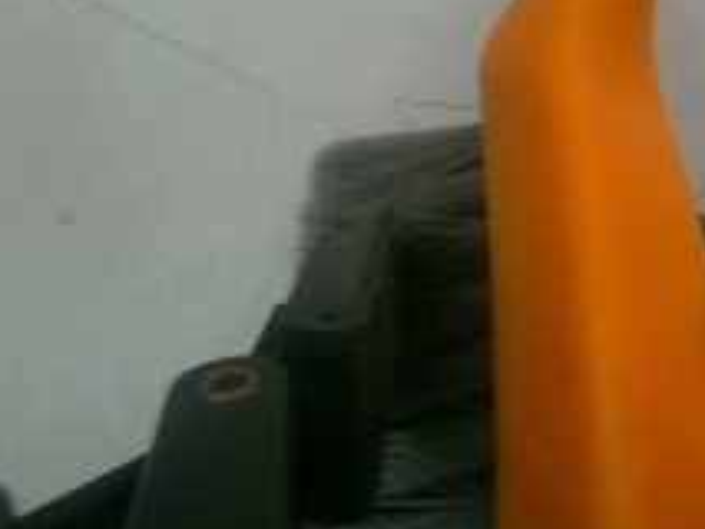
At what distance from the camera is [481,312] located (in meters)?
0.11

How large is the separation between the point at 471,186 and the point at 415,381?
0.123 ft

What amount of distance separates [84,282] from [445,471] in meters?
0.09

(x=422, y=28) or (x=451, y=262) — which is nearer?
(x=451, y=262)

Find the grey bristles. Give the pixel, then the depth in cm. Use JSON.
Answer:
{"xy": [412, 180], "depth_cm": 13.7}

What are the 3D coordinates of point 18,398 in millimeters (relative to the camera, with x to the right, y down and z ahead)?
(-64, 26, 152)

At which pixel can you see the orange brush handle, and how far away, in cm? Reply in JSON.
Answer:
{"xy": [610, 325], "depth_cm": 6.8}

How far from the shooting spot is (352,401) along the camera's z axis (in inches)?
2.95

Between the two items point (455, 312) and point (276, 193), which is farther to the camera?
point (276, 193)

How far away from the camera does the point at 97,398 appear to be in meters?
0.15

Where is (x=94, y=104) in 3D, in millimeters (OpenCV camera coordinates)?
(-59, -38, 177)

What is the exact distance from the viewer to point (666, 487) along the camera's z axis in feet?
0.20

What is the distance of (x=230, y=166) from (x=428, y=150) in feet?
0.15

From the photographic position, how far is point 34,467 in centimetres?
14.5

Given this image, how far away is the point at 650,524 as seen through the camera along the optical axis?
0.06 meters

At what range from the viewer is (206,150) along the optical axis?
16.3cm

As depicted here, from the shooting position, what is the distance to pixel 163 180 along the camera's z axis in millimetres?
163

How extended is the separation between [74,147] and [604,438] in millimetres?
145

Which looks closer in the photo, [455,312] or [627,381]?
[627,381]
